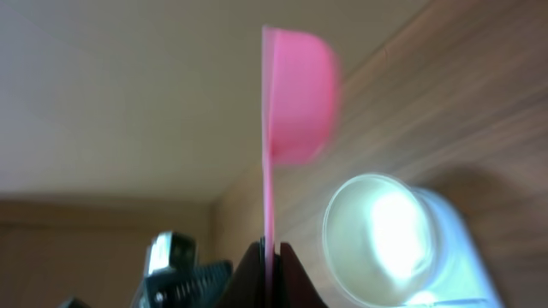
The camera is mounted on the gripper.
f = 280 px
From the viewpoint of this photo, point (18,152) is 64.0 centimetres away.
From the viewpoint of this photo, point (217,99) is 59.0 centimetres away.
From the viewpoint of this photo, point (128,238) is 90.6 centimetres away.
From the viewpoint of this photo, point (367,106) is 53.2 centimetres away.
From the viewpoint of this photo, point (20,56) is 43.0 centimetres away.
From the viewpoint of this photo, point (73,233) is 83.4 centimetres away.
